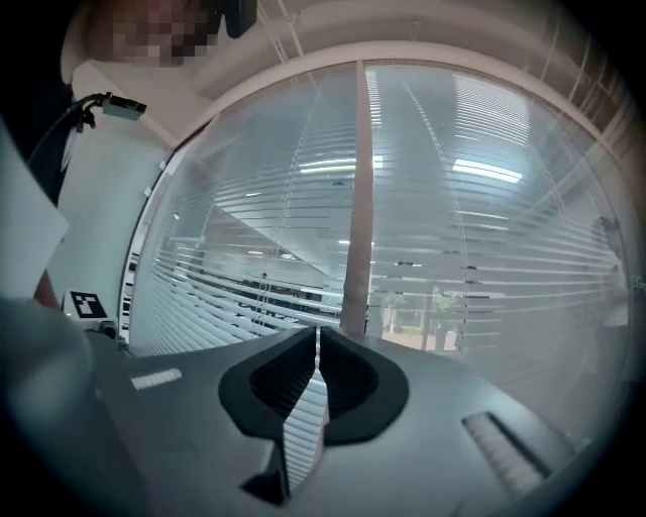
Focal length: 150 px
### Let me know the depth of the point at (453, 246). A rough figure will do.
18 cm

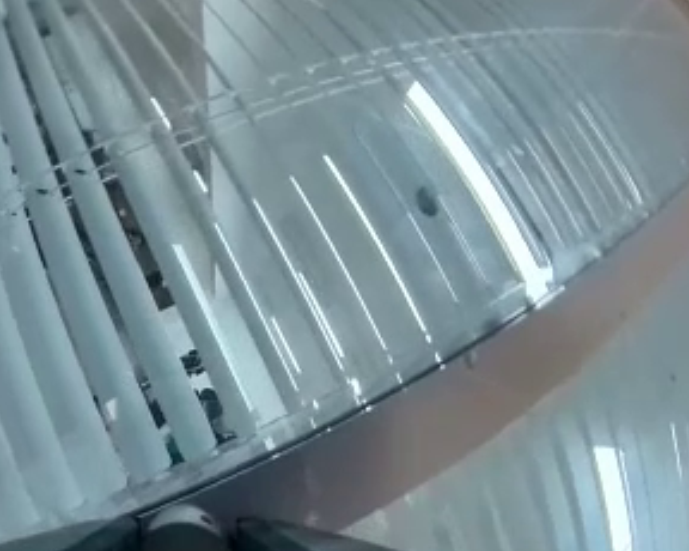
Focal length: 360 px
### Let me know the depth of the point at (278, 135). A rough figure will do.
18 cm

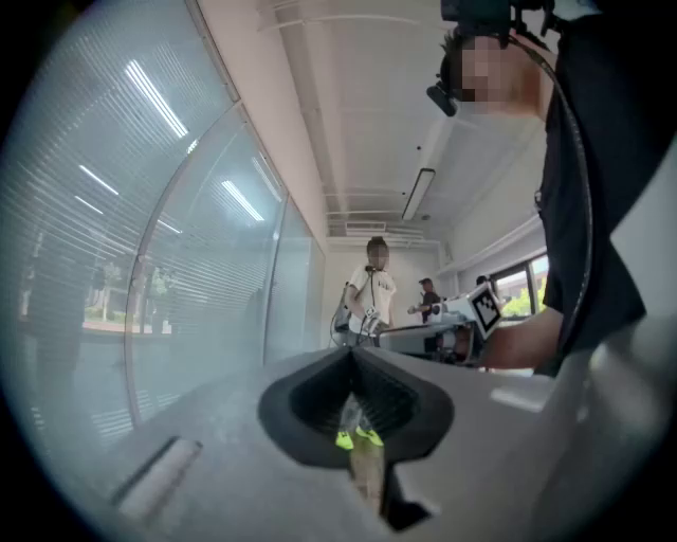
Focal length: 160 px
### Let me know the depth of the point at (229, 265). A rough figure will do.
88 cm

